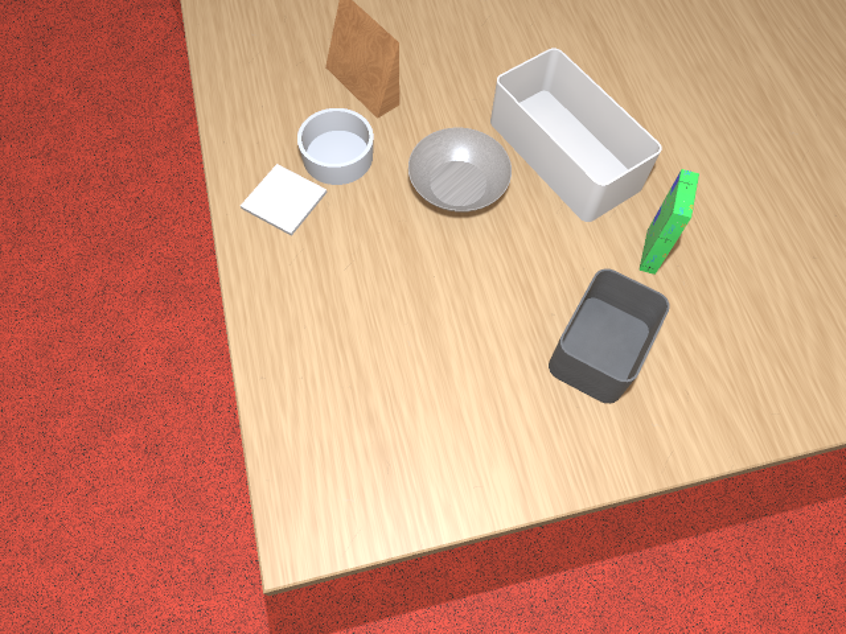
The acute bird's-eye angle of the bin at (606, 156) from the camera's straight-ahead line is 38 deg.
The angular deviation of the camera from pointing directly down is 26 deg.
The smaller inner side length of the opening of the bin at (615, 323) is 7.1cm.
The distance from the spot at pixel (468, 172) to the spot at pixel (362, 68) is 17.4cm.
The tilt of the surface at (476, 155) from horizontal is 42 deg.
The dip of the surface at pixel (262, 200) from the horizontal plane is 0 deg.
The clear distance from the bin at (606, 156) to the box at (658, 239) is 4.2cm.
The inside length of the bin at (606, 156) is 17.3cm.
